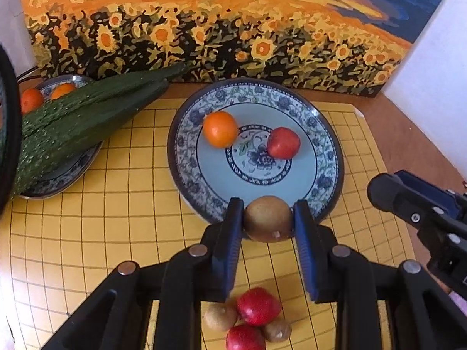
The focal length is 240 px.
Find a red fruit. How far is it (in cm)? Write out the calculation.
Pixel: (284, 143)
Opposite edges: (267, 140), (300, 147)
Apparent span = sqrt((300 - 267)^2 + (147 - 140)^2) = 34 px
Physical span: about 3.2 cm
Depth = focal length * physical span / apparent span = 240 * 3.2 / 34 = 22.6 cm
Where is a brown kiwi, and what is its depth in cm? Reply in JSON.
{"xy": [268, 218], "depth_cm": 10.8}
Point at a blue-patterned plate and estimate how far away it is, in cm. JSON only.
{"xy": [311, 125], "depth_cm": 26.7}
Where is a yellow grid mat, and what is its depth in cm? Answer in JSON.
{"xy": [83, 229], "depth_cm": 14.9}
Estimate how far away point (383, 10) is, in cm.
22.5
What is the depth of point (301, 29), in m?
0.237
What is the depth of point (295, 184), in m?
0.229
